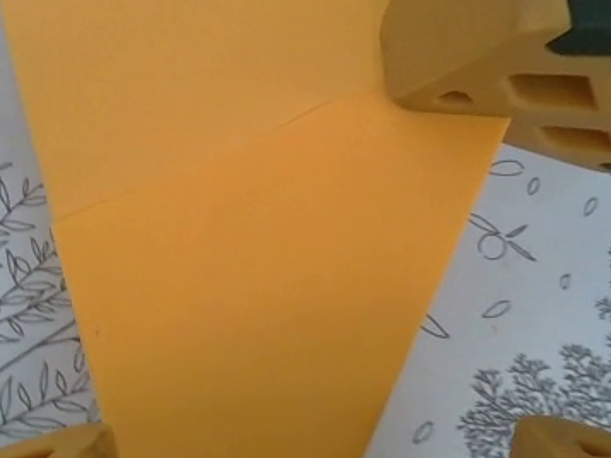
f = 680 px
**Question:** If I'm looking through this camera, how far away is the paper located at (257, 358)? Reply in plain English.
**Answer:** The camera is separated from the paper located at (257, 358) by 0.106 m.

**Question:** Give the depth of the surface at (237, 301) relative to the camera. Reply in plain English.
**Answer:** The distance from the camera to the surface at (237, 301) is 0.108 m.

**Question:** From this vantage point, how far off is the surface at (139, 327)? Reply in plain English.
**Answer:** The camera depth at the surface at (139, 327) is 0.111 m.

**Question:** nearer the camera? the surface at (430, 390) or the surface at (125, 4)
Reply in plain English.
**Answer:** Comparing the surface at (430, 390) with the surface at (125, 4), the nearer to the camera is the surface at (125, 4).

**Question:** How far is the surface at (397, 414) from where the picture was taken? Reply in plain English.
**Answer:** The depth of the surface at (397, 414) is 0.146 m.

